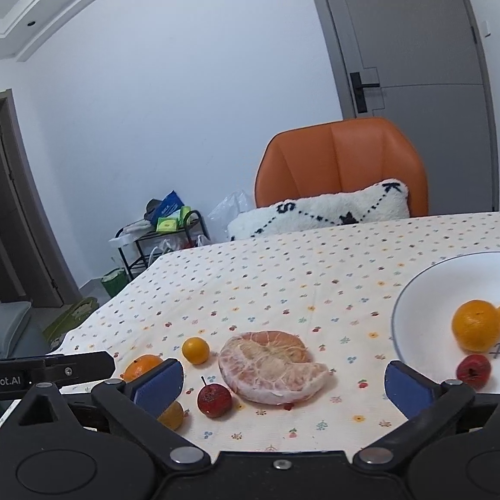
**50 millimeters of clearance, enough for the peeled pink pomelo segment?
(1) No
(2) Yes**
(1) No

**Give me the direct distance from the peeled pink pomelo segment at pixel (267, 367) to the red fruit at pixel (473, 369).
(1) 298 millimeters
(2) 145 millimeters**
(2) 145 millimeters

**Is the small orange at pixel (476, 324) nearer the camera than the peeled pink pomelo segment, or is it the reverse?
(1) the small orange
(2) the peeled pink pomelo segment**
(1) the small orange

